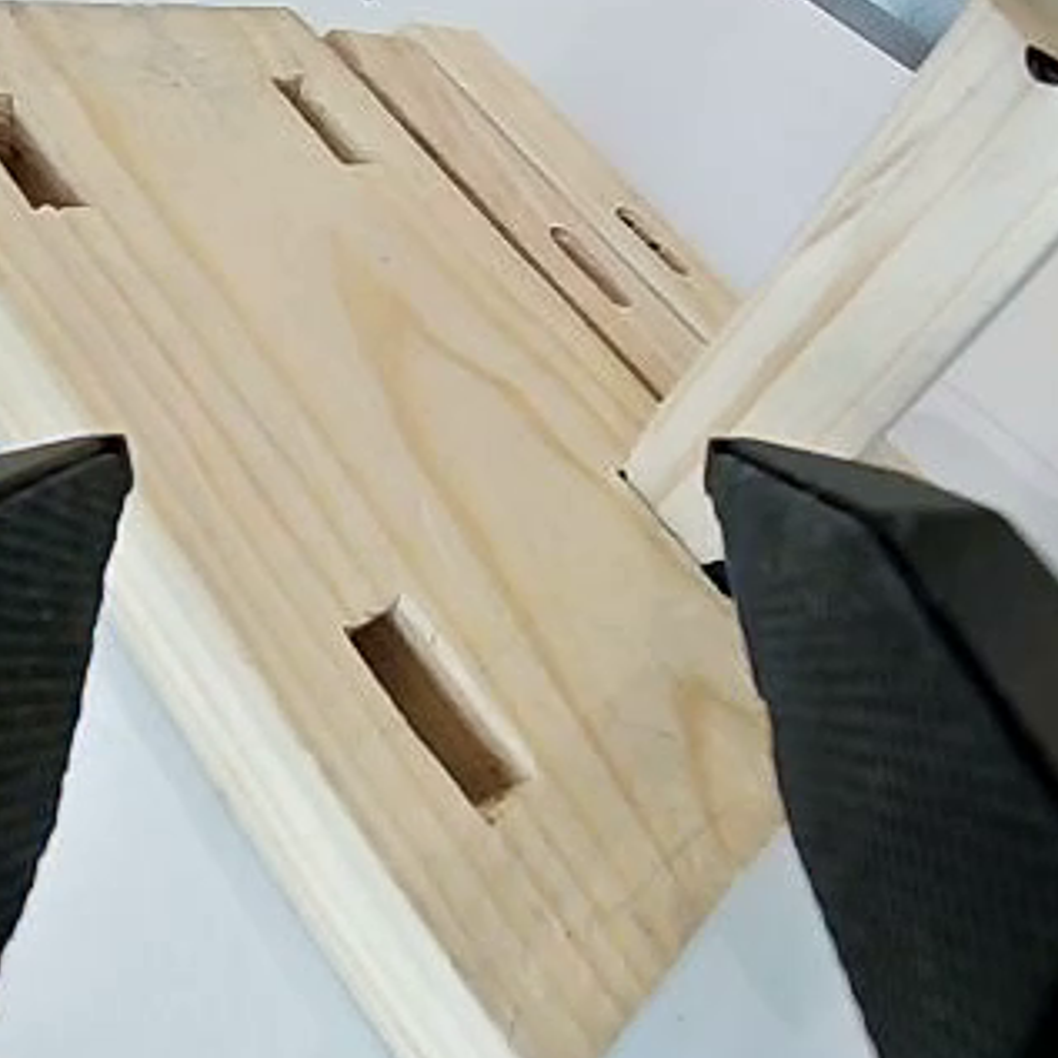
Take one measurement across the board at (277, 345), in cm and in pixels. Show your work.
True span ≈ 23.3 cm
Endpoints: (60, 8), (673, 960)
Apparent span = sqrt((673 - 60)^2 + (960 - 8)^2) = 1132 px
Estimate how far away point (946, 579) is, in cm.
6.5
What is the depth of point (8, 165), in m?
0.210
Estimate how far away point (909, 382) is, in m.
0.178
